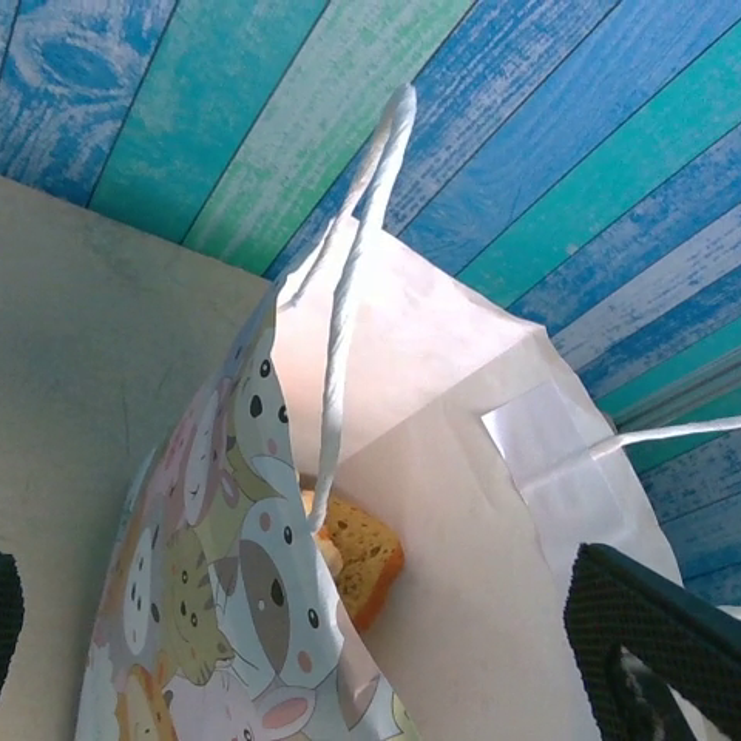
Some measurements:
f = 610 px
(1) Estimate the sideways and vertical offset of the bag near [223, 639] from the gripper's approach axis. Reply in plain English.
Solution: In gripper coordinates, pointing the fingers straight at the bag near [223, 639] calls for a shift of 21 mm left and 80 mm down.
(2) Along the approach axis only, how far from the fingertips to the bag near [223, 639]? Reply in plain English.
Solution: That'd be 53 mm.
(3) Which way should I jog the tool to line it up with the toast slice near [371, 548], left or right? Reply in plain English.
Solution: My answer: right.
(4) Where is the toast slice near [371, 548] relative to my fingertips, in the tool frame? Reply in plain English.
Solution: The gripper should go 42 mm right, 161 mm down and 177 mm forward.
